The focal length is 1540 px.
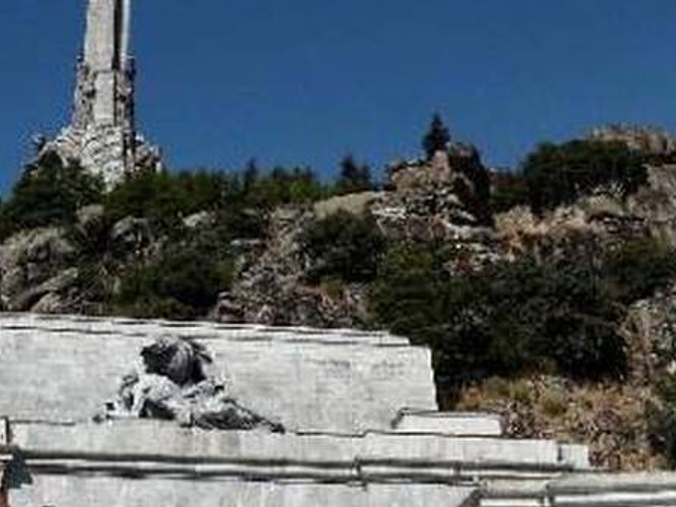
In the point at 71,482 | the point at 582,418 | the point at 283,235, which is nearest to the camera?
the point at 71,482

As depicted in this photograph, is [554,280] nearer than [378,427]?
No

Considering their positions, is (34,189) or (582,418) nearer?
(582,418)

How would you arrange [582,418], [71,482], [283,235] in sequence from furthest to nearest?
[283,235] > [582,418] > [71,482]

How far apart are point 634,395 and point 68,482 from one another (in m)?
41.6

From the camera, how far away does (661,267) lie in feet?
231

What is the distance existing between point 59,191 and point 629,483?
196 ft

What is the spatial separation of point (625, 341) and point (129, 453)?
4405 centimetres

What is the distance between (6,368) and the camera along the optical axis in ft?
86.7

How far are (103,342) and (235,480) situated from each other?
16.0 ft

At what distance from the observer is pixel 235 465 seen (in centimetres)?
2365

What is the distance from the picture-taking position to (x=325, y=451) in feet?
78.9

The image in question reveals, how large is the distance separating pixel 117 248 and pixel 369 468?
164 feet

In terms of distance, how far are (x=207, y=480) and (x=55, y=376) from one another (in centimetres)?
431

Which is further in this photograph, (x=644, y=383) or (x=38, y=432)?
(x=644, y=383)

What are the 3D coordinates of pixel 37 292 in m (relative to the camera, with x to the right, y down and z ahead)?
(-13.36, 1.76, 68.67)

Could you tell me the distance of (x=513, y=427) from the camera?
56340 mm

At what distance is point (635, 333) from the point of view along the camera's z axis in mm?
65749

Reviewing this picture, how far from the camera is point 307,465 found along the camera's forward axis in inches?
941

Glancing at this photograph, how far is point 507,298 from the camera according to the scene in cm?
6360

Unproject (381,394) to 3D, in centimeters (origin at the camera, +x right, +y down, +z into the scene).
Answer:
(78, 250, 2742)

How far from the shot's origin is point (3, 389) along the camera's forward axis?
2604cm

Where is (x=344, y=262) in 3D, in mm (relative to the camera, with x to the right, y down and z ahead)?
(268, 414, 68769)
